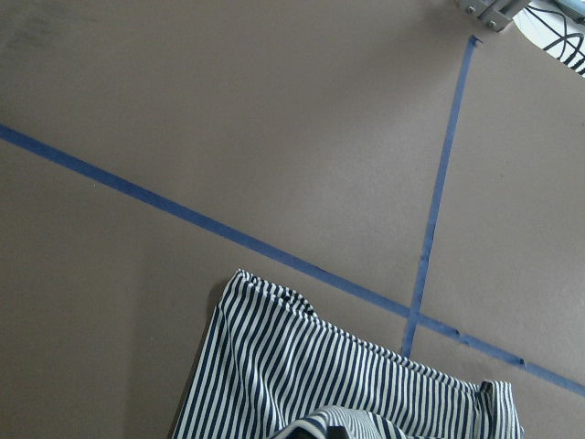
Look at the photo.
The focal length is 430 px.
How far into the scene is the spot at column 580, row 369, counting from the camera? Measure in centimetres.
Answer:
43.0 cm
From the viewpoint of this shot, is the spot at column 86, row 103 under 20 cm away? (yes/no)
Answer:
No
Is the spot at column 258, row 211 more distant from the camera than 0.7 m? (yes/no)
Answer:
No
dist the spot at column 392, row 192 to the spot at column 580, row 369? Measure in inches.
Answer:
10.5 in
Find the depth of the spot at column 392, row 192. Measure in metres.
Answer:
0.409 m
